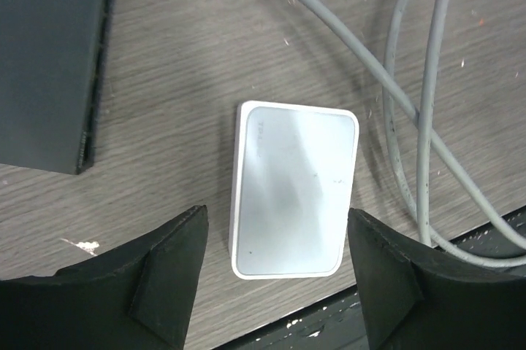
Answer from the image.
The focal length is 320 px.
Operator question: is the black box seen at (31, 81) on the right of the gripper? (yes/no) No.
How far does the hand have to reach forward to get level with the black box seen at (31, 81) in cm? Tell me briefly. 3.8 cm ahead.
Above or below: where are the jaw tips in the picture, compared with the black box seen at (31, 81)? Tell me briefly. In the picture, the jaw tips are below the black box seen at (31, 81).
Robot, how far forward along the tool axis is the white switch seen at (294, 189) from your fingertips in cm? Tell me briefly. Estimated 2.8 cm.
